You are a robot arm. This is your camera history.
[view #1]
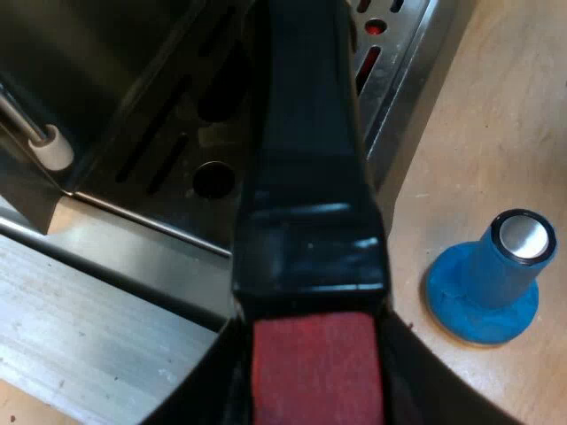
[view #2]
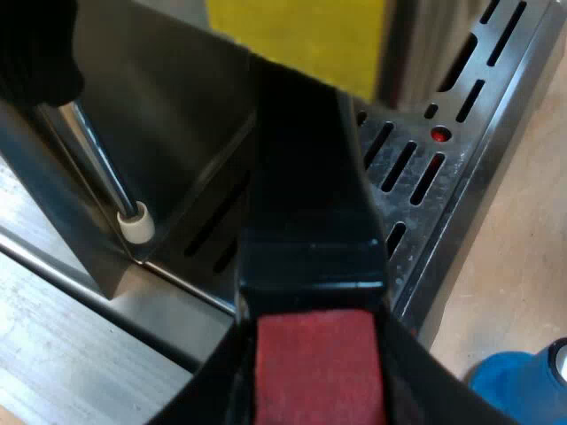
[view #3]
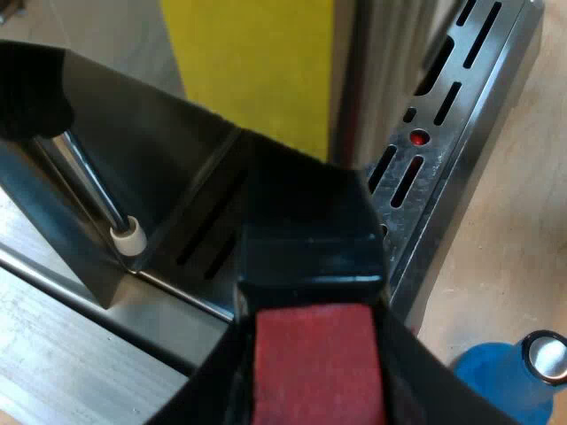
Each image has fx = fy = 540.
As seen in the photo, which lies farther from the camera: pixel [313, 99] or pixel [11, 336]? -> pixel [11, 336]
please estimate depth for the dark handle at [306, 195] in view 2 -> 0.114 m
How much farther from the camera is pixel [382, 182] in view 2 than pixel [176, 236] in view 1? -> 0.047 m
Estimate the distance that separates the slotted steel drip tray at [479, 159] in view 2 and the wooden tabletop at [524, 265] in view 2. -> 0.074 m
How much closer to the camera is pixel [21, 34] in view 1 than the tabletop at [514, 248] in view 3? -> 0.141 m
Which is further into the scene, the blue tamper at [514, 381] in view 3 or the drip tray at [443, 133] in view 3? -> the drip tray
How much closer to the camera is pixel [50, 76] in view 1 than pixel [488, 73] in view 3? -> 0.116 m
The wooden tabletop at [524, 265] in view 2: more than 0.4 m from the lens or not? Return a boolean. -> false
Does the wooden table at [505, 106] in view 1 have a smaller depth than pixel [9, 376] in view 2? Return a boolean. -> false
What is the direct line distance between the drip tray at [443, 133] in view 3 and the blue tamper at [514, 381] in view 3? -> 0.135 m
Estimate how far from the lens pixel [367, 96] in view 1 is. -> 0.252 m
